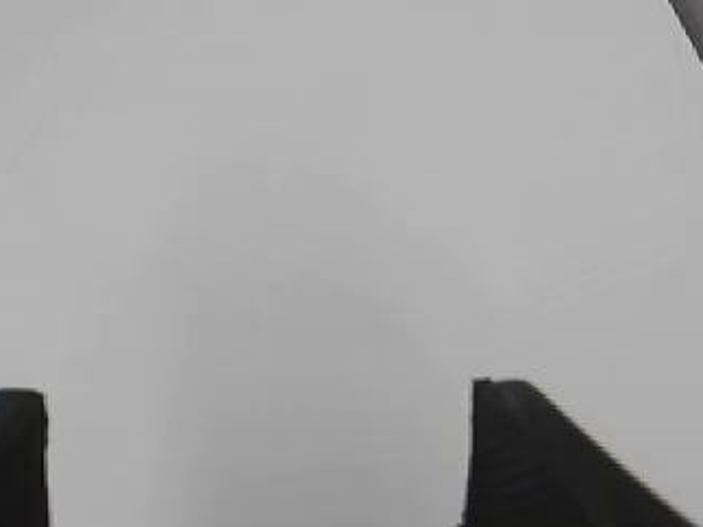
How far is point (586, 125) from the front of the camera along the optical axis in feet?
1.54

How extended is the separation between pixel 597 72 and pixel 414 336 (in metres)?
0.17

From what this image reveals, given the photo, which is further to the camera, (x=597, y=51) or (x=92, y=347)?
(x=597, y=51)

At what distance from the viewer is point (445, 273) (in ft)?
1.38

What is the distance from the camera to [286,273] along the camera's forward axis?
414 millimetres

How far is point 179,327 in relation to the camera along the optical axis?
1.297ft

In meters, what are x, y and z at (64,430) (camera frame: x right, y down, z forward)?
(-0.100, 0.058, 0.367)

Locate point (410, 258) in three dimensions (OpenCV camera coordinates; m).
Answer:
(0.023, -0.002, 0.422)

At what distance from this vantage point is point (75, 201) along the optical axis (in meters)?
0.43

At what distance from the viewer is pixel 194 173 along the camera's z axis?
44.0cm

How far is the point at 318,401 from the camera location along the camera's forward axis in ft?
1.25

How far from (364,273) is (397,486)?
0.291ft

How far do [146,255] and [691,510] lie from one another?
0.706 ft

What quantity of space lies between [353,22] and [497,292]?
160mm

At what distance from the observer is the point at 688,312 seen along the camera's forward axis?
417 millimetres

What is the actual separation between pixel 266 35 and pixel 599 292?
0.19 metres

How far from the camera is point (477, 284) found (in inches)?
16.42

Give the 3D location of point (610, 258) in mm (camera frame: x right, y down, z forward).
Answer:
(101, -2, 430)

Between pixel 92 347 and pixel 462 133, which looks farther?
pixel 462 133

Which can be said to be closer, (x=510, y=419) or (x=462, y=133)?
(x=510, y=419)

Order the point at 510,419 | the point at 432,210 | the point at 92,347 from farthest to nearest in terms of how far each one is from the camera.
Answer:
the point at 432,210
the point at 92,347
the point at 510,419

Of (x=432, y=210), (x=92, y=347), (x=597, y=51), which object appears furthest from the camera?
(x=597, y=51)

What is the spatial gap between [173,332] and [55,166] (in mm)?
98
